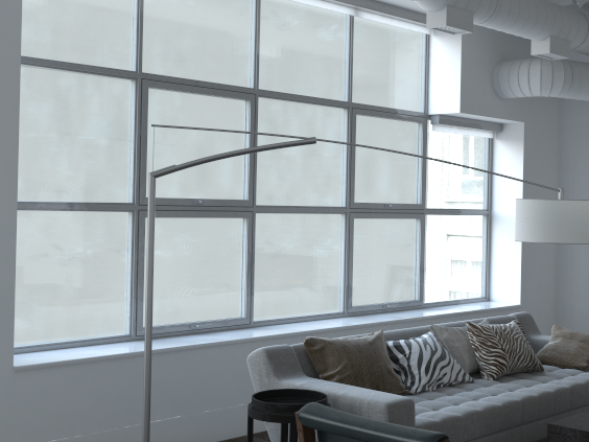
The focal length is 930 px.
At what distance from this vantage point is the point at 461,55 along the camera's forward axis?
716cm

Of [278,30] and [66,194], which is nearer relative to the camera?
[66,194]

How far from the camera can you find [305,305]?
81.9ft

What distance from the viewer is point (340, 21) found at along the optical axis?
2602 cm

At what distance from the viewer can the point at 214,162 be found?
23.3m

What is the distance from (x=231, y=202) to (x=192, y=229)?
1603 cm

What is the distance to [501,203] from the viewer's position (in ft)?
26.2

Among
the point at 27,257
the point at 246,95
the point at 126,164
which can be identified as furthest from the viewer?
the point at 126,164

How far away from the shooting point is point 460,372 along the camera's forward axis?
17.4 ft

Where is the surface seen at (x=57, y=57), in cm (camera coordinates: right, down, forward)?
(-486, -337, 1961)

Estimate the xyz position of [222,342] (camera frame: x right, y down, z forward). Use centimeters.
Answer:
(-42, 72, 559)

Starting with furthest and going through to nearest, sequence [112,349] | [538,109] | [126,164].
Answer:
[126,164], [538,109], [112,349]

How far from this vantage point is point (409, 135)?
2805 centimetres

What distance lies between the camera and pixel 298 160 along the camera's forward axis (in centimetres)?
2507

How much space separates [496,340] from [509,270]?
2.52 metres

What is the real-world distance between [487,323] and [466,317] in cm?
144

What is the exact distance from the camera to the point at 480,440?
15.3ft

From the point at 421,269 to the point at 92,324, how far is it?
13.6 m

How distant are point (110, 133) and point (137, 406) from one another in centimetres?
1524

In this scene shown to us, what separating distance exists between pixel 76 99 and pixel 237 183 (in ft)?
16.6

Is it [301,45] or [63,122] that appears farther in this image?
[301,45]

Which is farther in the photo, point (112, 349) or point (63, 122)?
point (63, 122)

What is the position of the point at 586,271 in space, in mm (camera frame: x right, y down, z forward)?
(2626, 454, 8154)
